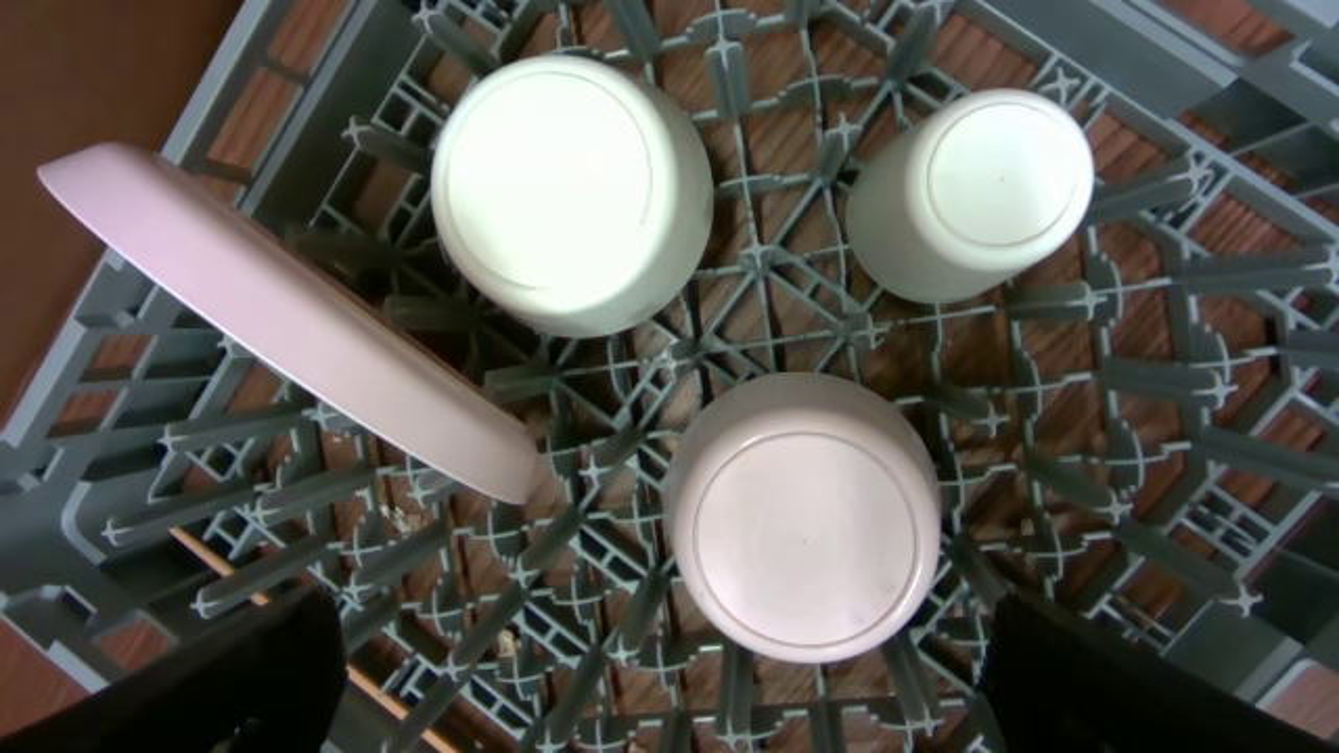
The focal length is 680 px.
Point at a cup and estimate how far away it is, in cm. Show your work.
Location: (973, 191)
Opposite edges: (925, 121), (1016, 272)
Size in the image = √((1016 − 925)² + (272 − 121)²) = 176 px
Actual size ≈ 5.7 cm
Depth = focal length × actual size / size in the image = 680 × 5.7 / 176 = 22.0 cm
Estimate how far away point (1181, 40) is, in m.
0.27
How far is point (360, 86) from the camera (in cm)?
33.2
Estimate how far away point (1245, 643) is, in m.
0.28
